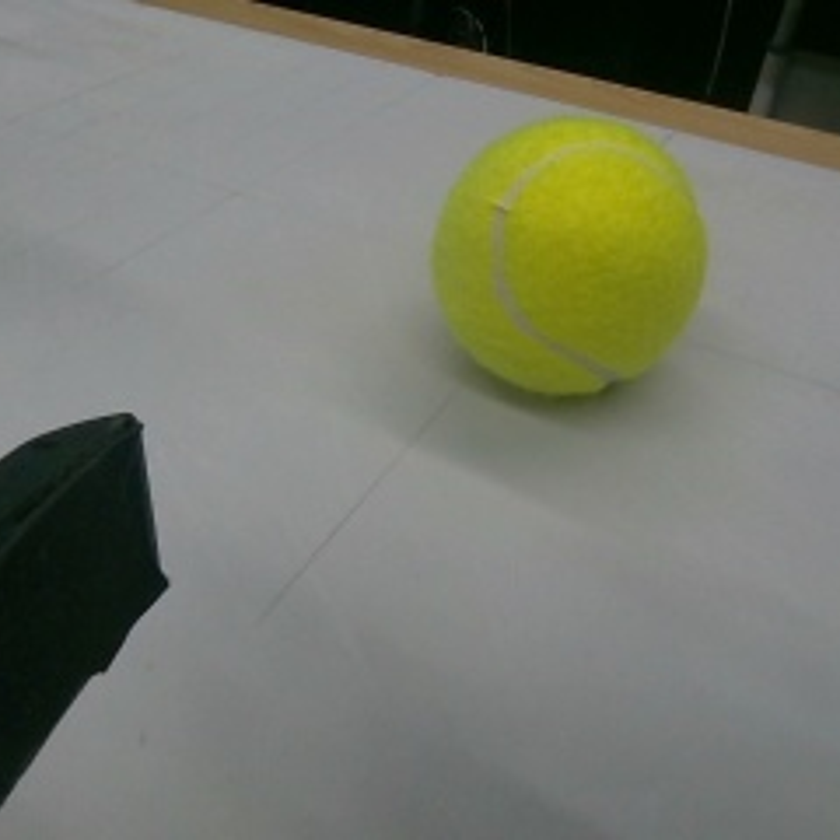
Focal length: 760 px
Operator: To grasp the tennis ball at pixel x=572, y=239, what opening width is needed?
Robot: around 60 mm
